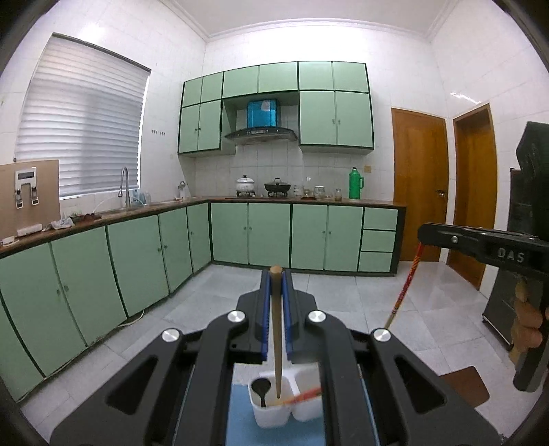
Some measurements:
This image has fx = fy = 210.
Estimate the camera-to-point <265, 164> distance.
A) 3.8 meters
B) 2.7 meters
B)
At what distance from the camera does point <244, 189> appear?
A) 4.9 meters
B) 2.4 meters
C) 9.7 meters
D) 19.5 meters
B)
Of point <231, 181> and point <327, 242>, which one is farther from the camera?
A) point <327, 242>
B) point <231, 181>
B)
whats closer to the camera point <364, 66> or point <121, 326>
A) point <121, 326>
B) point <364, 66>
A)
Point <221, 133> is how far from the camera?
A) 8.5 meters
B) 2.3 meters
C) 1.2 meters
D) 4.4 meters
B)
